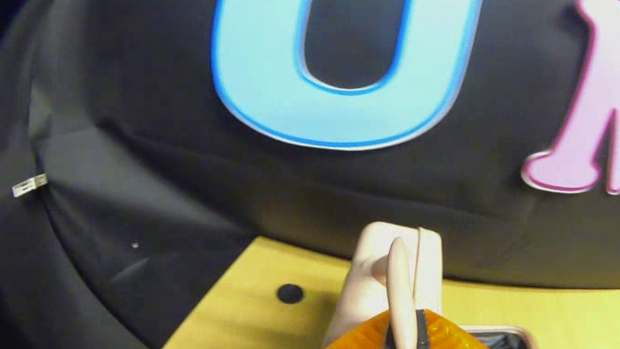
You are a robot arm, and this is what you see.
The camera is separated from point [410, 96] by 11 inches.
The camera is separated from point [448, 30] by 9 inches.
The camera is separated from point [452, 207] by 14 inches.
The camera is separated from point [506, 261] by 16 inches.
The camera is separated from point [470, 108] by 11 inches.
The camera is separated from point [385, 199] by 15 inches.
